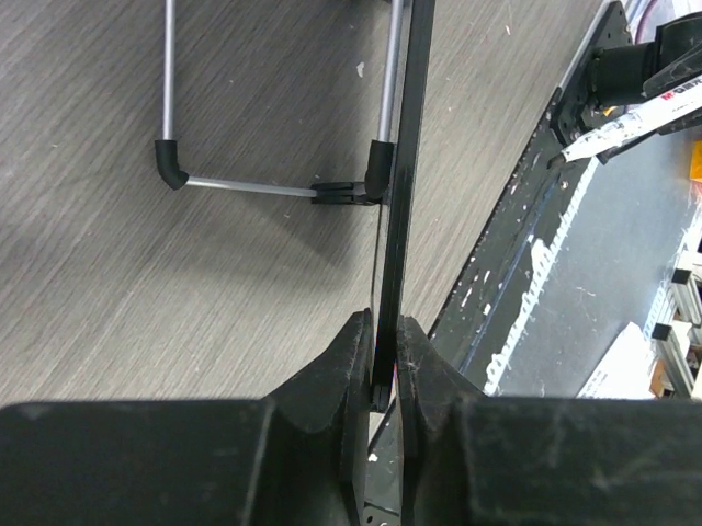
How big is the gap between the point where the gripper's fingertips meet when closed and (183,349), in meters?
0.17

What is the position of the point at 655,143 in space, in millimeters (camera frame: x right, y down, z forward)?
(458, -181, 676)

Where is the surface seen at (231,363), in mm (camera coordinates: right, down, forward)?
(-74, 63, 302)

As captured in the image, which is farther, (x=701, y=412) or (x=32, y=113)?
(x=32, y=113)

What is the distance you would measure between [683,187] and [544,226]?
1.560ft

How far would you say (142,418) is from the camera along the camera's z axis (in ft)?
0.12

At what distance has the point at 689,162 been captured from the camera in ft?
2.58

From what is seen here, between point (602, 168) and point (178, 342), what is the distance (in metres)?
0.54

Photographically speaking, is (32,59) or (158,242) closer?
(32,59)

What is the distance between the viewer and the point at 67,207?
23.7cm

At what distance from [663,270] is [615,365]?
0.22 meters

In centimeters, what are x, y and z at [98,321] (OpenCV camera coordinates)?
(-12.9, 3.0, 25.2)

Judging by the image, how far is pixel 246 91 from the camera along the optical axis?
283 millimetres

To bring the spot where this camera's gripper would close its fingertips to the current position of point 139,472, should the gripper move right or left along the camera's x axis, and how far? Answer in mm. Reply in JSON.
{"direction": "left", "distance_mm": 23}

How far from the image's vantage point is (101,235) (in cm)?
24.8

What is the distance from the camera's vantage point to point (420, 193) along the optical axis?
0.38 metres

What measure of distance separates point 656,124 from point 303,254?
0.721 feet

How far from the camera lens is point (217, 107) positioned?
27.4cm

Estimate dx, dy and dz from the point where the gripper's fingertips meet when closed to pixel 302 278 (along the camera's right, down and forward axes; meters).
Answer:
(-0.042, -0.008, 0.176)

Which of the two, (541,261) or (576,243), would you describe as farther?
(576,243)

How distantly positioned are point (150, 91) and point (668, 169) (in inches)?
30.74

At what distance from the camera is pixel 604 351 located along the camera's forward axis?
66.2 cm

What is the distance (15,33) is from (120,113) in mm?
49

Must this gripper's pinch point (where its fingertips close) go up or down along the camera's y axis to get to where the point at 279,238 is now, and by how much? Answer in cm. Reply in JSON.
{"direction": "up", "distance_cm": 3.5}

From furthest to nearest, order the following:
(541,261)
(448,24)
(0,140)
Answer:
(541,261) > (448,24) > (0,140)

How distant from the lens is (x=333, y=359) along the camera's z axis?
102 mm

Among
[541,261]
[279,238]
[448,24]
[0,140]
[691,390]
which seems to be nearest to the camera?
[0,140]
